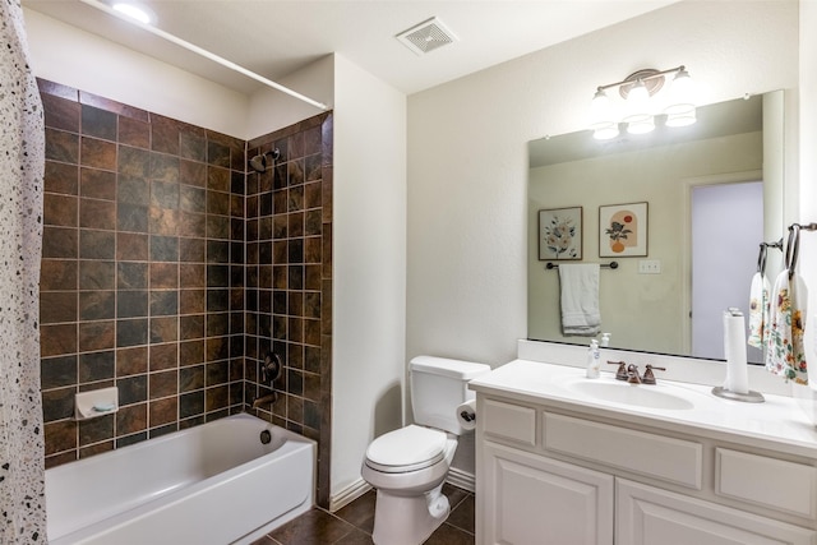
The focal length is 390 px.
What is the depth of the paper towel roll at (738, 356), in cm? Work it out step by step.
Endpoints: (733, 309), (738, 393)
Physical span ~ 31.3 cm
Span in the image = sqrt((738 - 733)**2 + (393 - 309)**2) = 84 px
Distance from the camera = focal length * physical span / span in the image = 390 * 31.3 / 84 = 145.3 cm
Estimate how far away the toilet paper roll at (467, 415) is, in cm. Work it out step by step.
Endpoints: (467, 400), (467, 431)
Physical span ~ 14.7 cm
Span in the image = 431 - 400 = 31 px
Distance from the camera = focal length * physical span / span in the image = 390 * 14.7 / 31 = 184.9 cm
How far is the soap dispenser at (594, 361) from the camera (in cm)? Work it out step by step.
Endpoints: (593, 338), (593, 379)
Physical span ~ 18.2 cm
Span in the image = 379 - 338 = 41 px
Distance from the camera = focal length * physical span / span in the image = 390 * 18.2 / 41 = 173.1 cm
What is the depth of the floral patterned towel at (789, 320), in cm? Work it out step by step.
Endpoints: (786, 269), (787, 380)
Physical span ~ 37.1 cm
Span in the image = sqrt((787 - 786)**2 + (380 - 269)**2) = 111 px
Distance from the camera = focal length * physical span / span in the image = 390 * 37.1 / 111 = 130.4 cm
